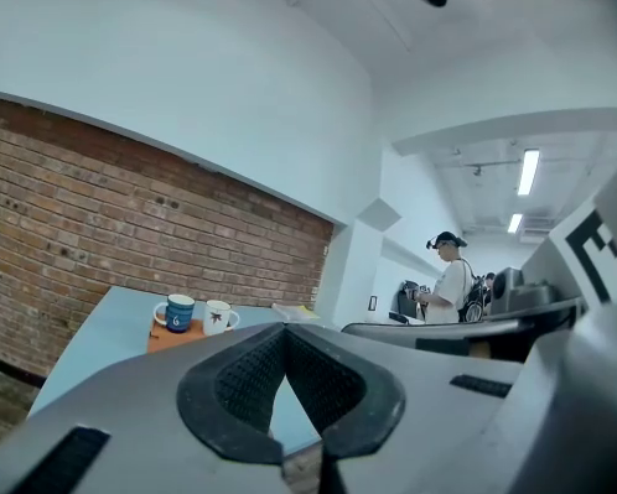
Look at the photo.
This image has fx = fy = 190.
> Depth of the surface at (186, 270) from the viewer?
Roughly 0.771 m.
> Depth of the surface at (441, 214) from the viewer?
Roughly 2.984 m.
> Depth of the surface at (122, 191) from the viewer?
Roughly 0.542 m.
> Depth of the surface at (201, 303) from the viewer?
Roughly 0.798 m.
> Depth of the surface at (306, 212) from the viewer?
Roughly 1.212 m.
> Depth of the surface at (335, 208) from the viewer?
Roughly 1.184 m.
